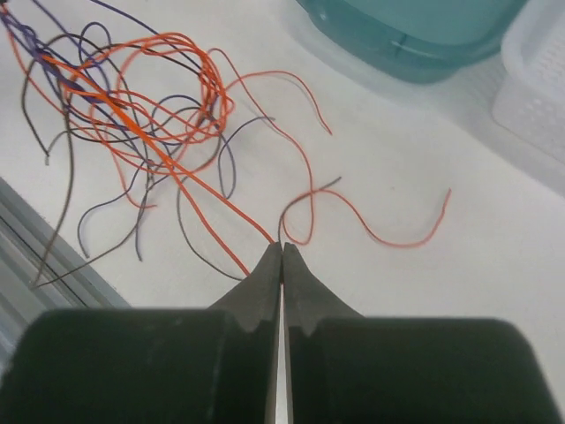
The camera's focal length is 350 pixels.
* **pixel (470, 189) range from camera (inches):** 14.2
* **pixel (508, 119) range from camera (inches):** 13.7
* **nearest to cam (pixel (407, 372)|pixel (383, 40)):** pixel (407, 372)
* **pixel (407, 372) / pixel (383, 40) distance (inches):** 13.4
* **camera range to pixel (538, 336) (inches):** 12.5
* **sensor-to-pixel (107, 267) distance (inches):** 13.8
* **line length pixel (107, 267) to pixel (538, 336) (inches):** 16.6
